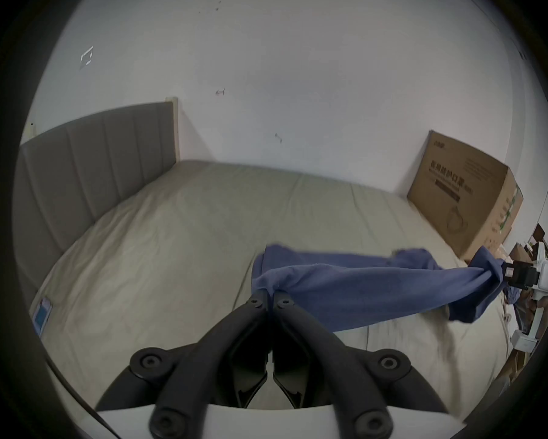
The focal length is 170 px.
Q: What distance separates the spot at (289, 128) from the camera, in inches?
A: Its depth is about 31.8 in.
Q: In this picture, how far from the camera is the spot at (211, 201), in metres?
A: Looks like 0.552 m.
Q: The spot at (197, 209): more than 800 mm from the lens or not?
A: No.
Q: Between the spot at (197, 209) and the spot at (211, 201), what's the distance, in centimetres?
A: Just about 6.3 cm.
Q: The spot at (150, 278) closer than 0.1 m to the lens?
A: No.
